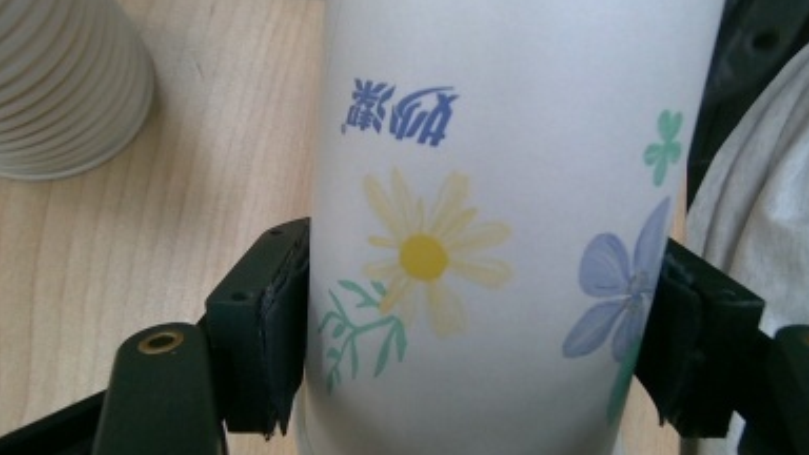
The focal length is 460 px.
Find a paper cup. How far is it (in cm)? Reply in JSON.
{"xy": [510, 102], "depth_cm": 5.5}
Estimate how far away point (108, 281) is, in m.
0.155
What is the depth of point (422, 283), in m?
0.061
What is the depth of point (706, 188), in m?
0.213
